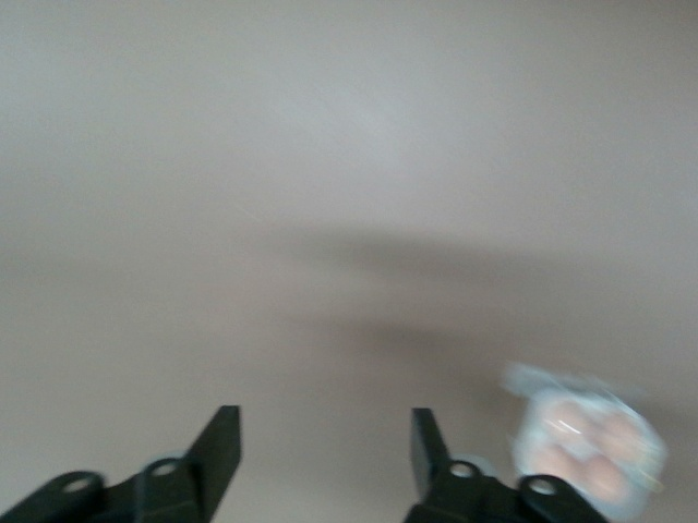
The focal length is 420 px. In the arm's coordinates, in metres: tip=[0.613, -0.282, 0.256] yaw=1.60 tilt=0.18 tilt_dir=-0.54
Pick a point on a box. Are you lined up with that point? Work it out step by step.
Box: at (586, 438)
Where the gripper would land: (367, 266)
Offset right in the image ~ 0.209 m
Offset up in the image ~ -0.160 m
Image right, in the arm's axes = (cos(yaw), sin(yaw)) = (cos(1.60), sin(1.60)) = (-0.029, 1.000)
Image up, in the arm's axes = (-sin(yaw), cos(yaw)) = (-1.000, -0.029)
Move = offset right * image right + offset up * image up = 0.209 * (-0.029, 1.000) + (-0.160) * (-1.000, -0.029) = (0.154, 0.214) m
New position = tip + move = (0.613, -0.282) + (0.154, 0.214) = (0.767, -0.068) m
Distance to move = sqrt(0.154**2 + 0.214**2) = 0.264 m
Lined up (within 0.02 m)? 0.264 >= 0.02, so no
